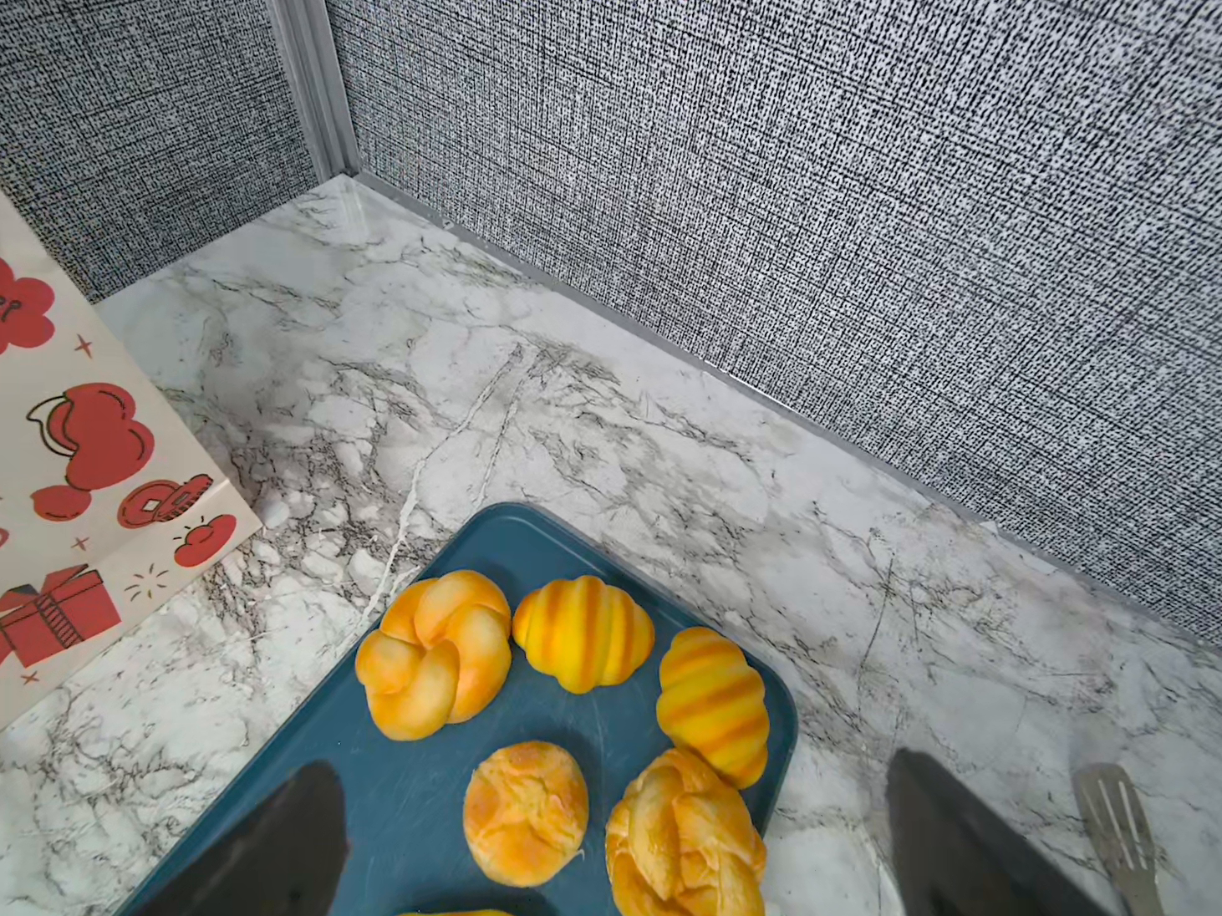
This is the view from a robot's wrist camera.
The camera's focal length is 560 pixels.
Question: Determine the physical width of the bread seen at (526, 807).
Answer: That'd be about 67 millimeters.

